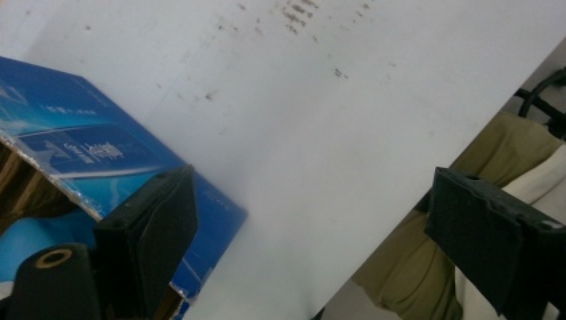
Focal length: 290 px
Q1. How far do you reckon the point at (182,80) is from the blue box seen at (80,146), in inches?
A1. 5.6 in

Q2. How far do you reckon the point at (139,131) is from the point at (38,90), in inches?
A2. 3.6 in

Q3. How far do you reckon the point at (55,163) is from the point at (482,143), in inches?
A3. 19.0 in

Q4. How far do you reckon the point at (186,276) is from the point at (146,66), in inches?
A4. 9.7 in

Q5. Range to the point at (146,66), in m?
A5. 0.322 m

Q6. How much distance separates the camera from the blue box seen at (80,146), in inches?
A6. 8.2 in

